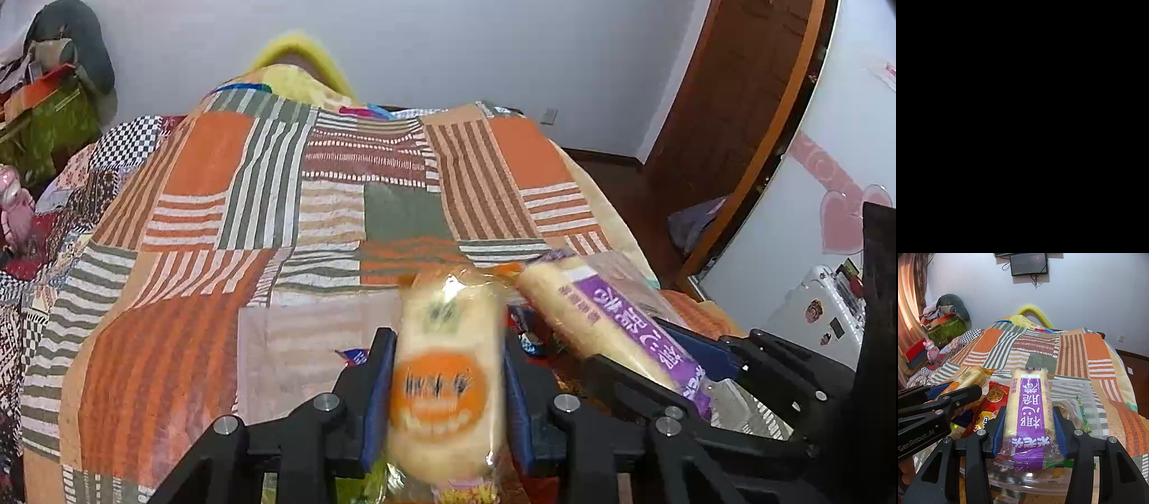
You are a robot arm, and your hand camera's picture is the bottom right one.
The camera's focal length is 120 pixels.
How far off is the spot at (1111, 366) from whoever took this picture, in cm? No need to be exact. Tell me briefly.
The camera is separated from the spot at (1111, 366) by 36 cm.
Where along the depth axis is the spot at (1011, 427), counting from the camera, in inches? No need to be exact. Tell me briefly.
The spot at (1011, 427) lies at roughly 4 in from the camera.
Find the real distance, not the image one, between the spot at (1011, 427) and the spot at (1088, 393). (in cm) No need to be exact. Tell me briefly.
The distance separating the spot at (1011, 427) and the spot at (1088, 393) is roughly 13 cm.
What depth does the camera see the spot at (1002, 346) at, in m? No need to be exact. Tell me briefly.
In camera coordinates, the spot at (1002, 346) has a depth of 0.53 m.
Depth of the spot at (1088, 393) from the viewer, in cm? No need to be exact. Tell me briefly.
The spot at (1088, 393) has a depth from the camera of 16 cm.
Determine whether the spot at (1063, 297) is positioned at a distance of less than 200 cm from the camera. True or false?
True
